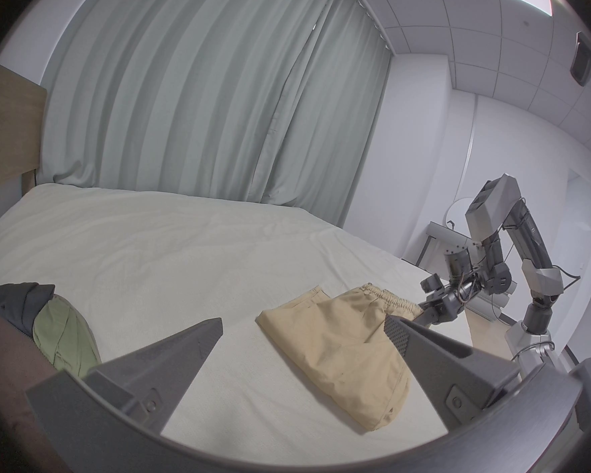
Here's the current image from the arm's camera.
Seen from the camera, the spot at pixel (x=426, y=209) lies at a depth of 2048 millimetres.
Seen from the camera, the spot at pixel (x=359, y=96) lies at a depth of 1487 millimetres.
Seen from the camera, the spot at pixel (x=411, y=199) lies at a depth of 1769 millimetres.
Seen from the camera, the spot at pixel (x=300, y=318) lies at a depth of 305 millimetres.
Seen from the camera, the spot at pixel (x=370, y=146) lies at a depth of 1918 millimetres.
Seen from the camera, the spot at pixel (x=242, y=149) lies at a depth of 1106 millimetres.
